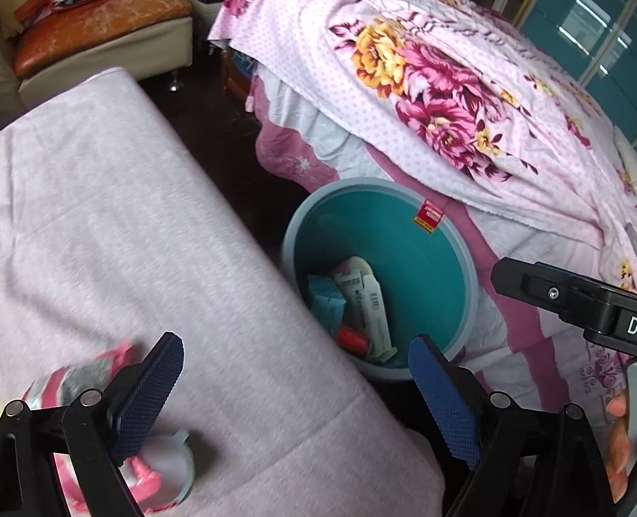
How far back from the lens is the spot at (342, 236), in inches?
17.3in
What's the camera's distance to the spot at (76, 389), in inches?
4.3in
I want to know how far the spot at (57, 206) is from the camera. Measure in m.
0.188m
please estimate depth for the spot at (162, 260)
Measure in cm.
19.6cm
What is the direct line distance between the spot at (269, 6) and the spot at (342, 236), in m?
0.452m
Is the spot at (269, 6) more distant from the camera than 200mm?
yes
